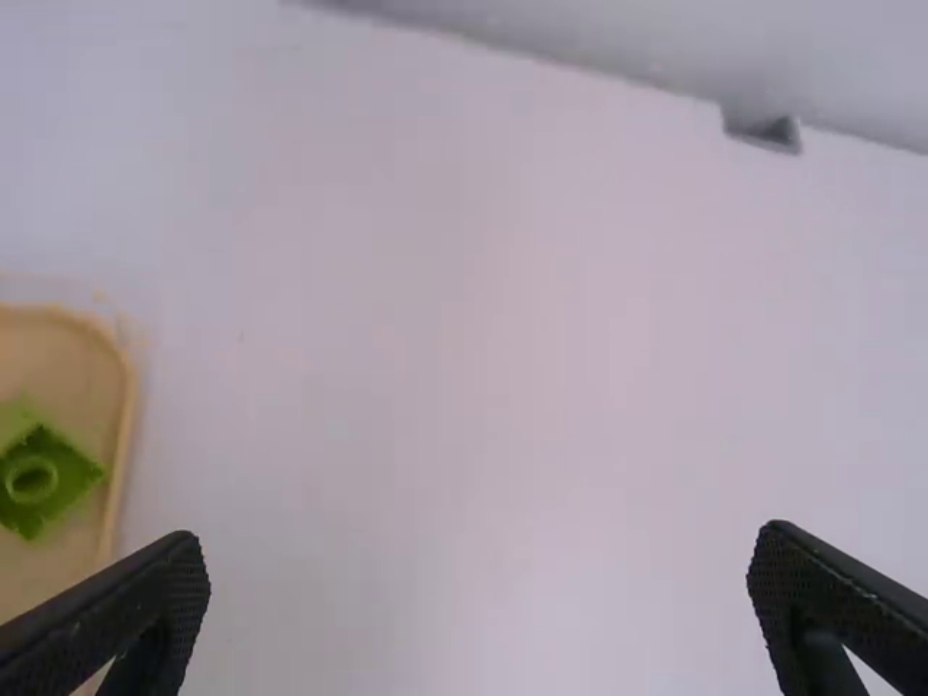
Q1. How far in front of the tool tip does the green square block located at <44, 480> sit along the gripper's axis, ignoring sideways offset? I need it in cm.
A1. The green square block located at <44, 480> is 8.4 centimetres ahead.

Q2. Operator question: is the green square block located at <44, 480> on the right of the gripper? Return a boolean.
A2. false

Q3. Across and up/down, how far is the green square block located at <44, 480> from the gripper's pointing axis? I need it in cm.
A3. In the tool frame, pointing the fingers straight at the green square block located at <44, 480> calls for a shift of 15.0 centimetres left and 5.2 centimetres down.

